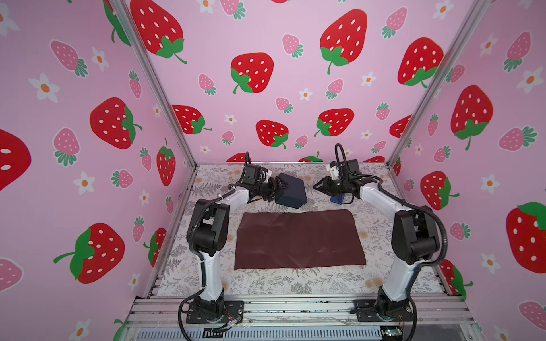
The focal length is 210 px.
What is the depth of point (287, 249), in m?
0.926
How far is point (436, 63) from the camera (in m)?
0.858
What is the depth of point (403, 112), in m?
1.033
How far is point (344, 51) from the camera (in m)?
0.824
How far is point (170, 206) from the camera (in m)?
1.042
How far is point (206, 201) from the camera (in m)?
0.569
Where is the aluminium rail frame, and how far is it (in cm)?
(151, 317), 75.9 cm
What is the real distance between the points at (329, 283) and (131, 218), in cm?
79.6
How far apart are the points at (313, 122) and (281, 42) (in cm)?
38.9
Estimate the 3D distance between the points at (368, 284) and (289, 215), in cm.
43.4
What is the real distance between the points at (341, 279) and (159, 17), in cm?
118.5
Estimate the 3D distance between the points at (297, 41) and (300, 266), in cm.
89.6
